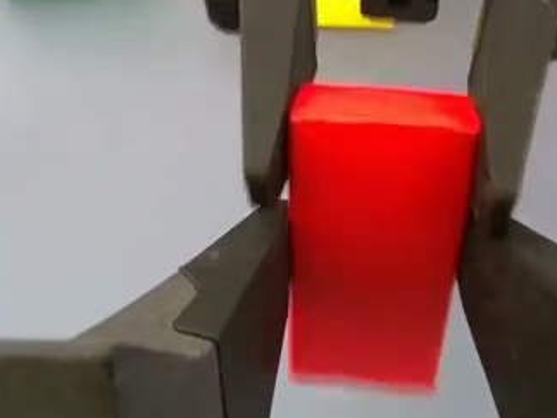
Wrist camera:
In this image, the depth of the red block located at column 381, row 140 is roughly 9.0 centimeters.
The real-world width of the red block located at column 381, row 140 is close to 2.9 centimeters.
